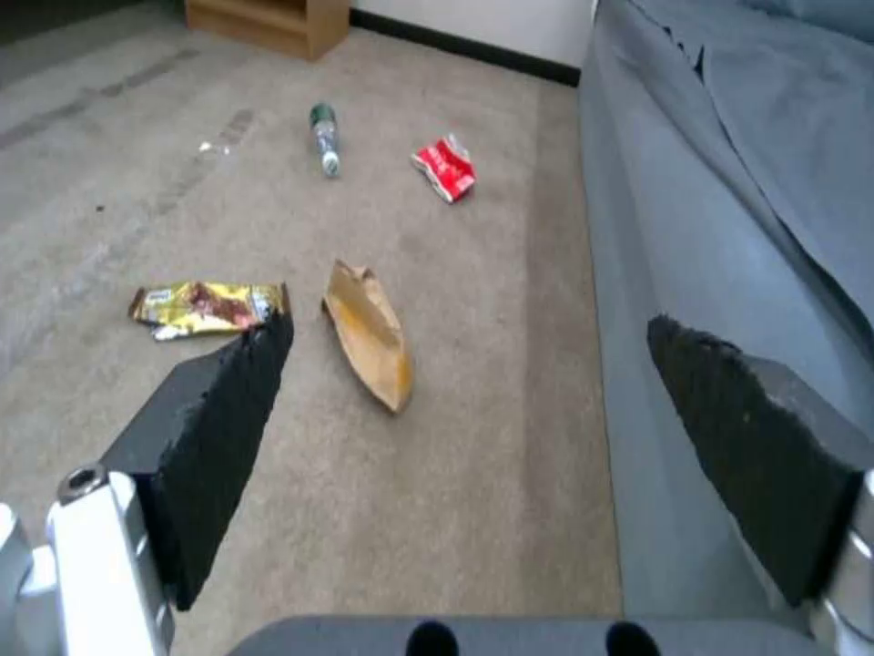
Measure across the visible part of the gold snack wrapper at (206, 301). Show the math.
Physical size: about 6.5 cm
Edge pixels: (205, 282), (210, 332)
Size in the image = sqrt((210 - 205)^2 + (332 - 282)^2) = 50 px
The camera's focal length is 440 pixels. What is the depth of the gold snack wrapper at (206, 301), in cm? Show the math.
Depth = focal length * physical size / size in the image = 440 * 6.5 / 50 = 57.2 cm
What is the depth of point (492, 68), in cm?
153.0
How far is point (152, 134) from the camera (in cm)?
88.7
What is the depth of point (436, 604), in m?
0.415
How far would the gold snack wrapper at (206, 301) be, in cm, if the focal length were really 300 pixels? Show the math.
Depth = focal length * physical size / size in the image = 300 * 6.5 / 50 = 39.0 cm
